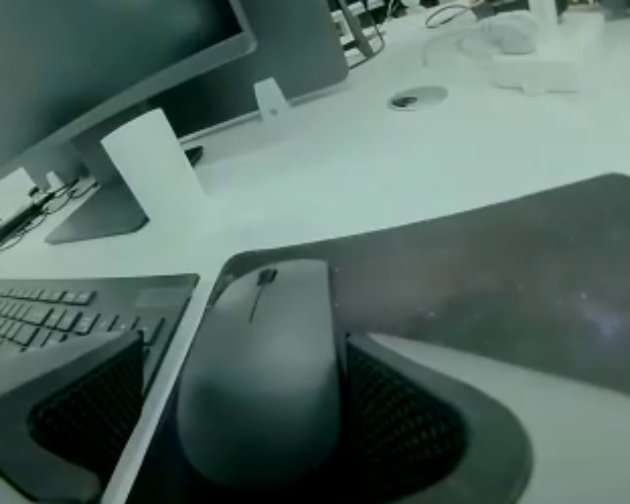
How far away from the viewer does pixel x=118, y=164 sit? about 22.0 cm
Say which is more distant from the camera: pixel x=122, y=102 or pixel x=88, y=203. pixel x=88, y=203
What's the as-the-crow-flies distance from pixel x=355, y=241 to pixel x=106, y=158? about 38.4 cm
Along the viewing direction, how far away is pixel x=106, y=158? about 35.5 cm
Camera distance of pixel x=355, y=241? about 17.9 cm
So how far away from us is pixel x=167, y=343 in this picture? about 14.5 cm
